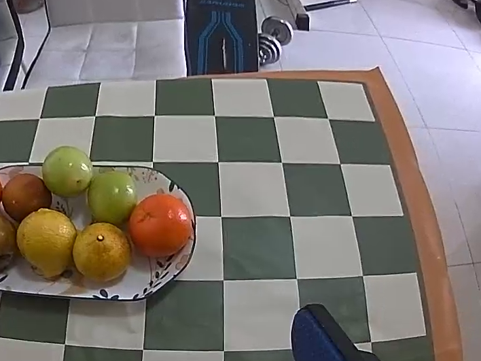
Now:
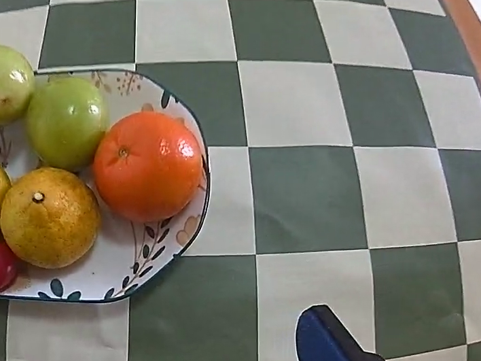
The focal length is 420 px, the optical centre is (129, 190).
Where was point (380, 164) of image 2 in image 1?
[309, 227]
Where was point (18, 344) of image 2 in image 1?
[74, 330]
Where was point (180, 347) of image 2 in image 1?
[176, 333]
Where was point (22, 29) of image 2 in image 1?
[77, 132]
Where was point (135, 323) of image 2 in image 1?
[149, 319]
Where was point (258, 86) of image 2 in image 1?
[230, 179]
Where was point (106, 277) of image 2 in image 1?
[133, 288]
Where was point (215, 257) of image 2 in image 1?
[197, 281]
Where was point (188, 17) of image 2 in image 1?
[188, 131]
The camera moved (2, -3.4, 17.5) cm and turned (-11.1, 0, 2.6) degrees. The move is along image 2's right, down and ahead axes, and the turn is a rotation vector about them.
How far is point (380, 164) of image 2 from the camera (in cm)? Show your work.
In image 1: (309, 227)
Lens distortion: too large to triangulate
Depth ≈ 26.0 cm
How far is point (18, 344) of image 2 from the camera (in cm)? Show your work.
In image 1: (74, 330)
Lens distortion: too large to triangulate
Depth ≈ 24.9 cm
